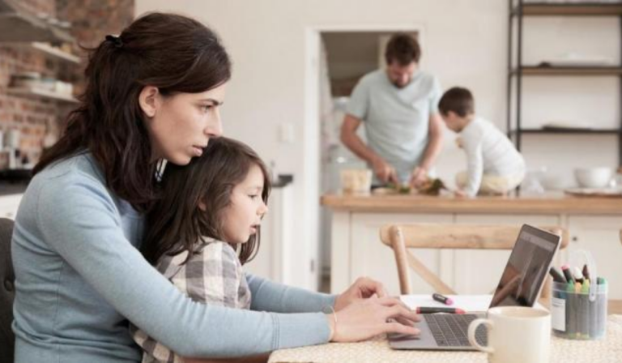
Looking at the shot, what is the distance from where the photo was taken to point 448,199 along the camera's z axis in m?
3.02

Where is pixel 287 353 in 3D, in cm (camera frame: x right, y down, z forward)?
(-3, 26, 112)

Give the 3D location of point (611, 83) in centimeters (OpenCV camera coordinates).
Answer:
(202, -66, 507)

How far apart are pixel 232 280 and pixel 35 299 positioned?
32 centimetres

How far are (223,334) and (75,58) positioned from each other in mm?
4695

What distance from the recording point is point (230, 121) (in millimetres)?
5266

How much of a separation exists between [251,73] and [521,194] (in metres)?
2.46

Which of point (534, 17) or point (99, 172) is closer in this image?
point (99, 172)

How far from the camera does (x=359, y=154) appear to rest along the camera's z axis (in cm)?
409

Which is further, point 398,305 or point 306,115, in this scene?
point 306,115

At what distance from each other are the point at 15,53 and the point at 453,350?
172 inches

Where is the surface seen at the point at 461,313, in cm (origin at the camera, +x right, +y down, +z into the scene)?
(28, 25, 141)

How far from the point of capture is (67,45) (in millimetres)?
5398

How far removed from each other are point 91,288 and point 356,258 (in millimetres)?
1969

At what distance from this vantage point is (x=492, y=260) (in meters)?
3.03

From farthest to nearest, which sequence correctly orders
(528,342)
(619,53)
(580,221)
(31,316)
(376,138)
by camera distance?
(619,53) → (376,138) → (580,221) → (31,316) → (528,342)

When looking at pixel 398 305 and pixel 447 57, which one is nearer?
pixel 398 305

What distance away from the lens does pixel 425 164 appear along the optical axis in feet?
13.4

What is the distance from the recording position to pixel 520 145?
16.6 ft

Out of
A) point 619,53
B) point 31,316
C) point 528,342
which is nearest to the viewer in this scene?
point 528,342

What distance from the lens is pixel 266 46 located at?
5.25m

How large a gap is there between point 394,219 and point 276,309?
1644 millimetres

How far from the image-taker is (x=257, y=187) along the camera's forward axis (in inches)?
56.2
